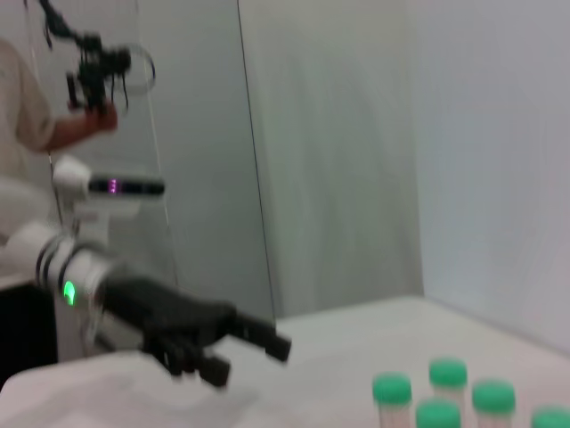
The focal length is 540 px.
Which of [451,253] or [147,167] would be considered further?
[147,167]

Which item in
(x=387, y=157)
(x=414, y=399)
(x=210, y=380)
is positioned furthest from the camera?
(x=387, y=157)

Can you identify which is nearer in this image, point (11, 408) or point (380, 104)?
point (11, 408)

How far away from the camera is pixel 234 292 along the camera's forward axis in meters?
2.03

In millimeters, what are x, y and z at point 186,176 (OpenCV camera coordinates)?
(-384, -142, 1984)

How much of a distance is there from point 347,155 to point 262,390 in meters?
0.80

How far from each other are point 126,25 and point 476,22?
156.4 centimetres

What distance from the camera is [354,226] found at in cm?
132.1

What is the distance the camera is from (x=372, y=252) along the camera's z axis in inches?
49.26

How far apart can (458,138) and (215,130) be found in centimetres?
134.5

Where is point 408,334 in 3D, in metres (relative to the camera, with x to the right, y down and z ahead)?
(0.162, 0.165, 0.748)

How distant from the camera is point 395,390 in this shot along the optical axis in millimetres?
300

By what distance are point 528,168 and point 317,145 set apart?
0.87 m

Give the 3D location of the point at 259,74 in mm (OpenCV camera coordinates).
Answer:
(-107, -482, 1848)

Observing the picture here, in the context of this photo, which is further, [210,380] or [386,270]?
[386,270]

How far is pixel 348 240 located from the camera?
1.35 m

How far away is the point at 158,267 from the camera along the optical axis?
2006 millimetres

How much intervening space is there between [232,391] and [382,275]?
0.67 m

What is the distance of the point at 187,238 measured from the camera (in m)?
2.00

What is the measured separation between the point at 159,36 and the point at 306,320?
1.47m

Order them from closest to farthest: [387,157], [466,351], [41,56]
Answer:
[466,351] < [387,157] < [41,56]

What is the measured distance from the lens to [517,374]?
605 mm

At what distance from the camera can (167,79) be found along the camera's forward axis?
6.454 ft
